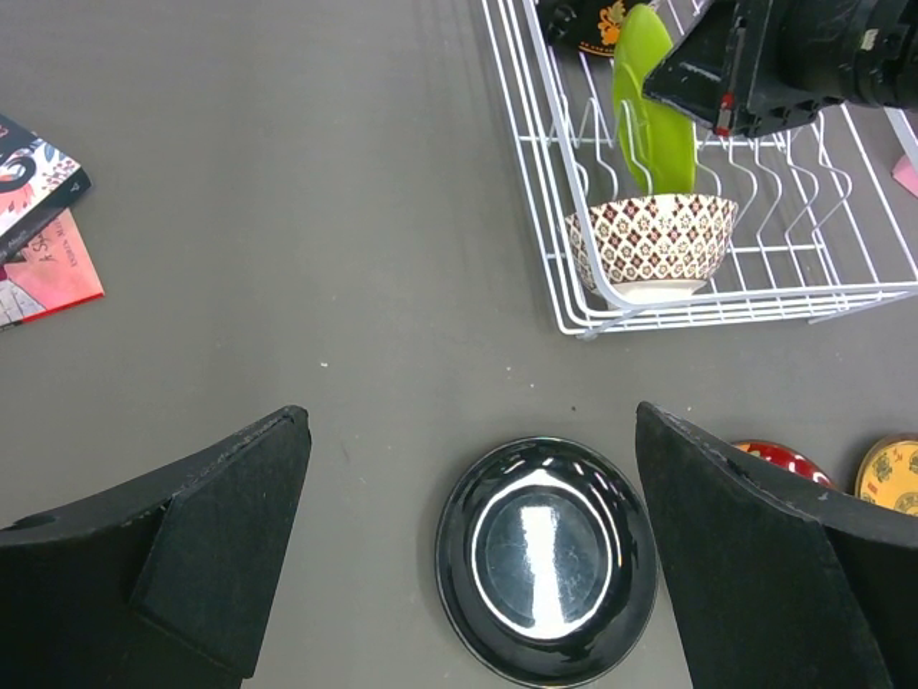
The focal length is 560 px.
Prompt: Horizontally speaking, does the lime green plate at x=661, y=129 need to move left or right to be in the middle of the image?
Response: left

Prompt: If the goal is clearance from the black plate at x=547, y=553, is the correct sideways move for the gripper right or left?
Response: left

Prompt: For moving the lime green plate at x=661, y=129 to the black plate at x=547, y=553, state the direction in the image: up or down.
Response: down

